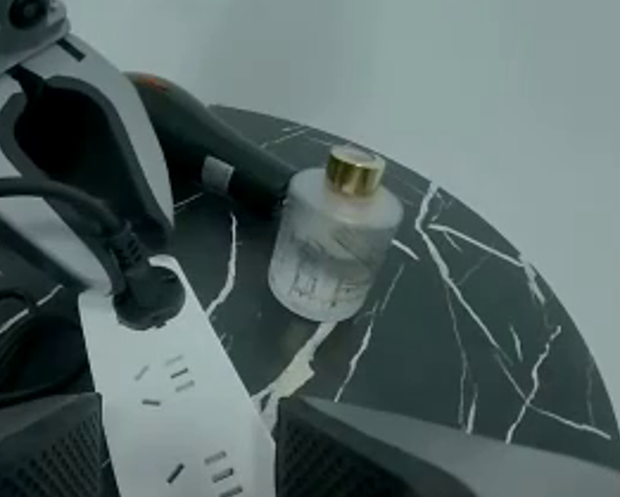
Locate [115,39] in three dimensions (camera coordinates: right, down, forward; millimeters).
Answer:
(-361, -419, 559)

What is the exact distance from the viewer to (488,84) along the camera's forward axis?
1.585ft

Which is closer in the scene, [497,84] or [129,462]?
[129,462]

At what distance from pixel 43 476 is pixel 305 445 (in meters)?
0.063

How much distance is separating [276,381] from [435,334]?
4.69 inches

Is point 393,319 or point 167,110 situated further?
point 167,110

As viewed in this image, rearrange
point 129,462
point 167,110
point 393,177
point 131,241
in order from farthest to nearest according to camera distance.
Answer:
point 393,177 > point 167,110 > point 131,241 > point 129,462

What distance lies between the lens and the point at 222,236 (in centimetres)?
26.6

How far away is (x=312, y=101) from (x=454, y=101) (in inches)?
8.24

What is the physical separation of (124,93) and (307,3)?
455mm

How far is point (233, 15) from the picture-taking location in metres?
0.505

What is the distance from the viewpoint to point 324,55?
509 millimetres

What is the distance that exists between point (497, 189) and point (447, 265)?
295mm

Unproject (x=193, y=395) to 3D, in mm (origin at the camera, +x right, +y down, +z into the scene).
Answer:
(-41, 57, 126)

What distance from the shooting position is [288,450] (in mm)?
97

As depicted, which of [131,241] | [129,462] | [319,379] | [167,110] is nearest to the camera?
[129,462]

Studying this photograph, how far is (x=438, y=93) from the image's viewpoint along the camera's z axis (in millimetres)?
503

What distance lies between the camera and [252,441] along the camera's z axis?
0.120 m

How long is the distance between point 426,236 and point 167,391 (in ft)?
0.935

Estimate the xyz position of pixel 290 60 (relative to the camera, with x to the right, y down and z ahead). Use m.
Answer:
(-0.017, -0.290, 0.520)

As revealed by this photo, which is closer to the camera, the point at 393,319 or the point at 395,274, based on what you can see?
the point at 393,319

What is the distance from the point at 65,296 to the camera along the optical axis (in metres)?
0.178

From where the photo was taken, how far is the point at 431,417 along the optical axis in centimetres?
19.1
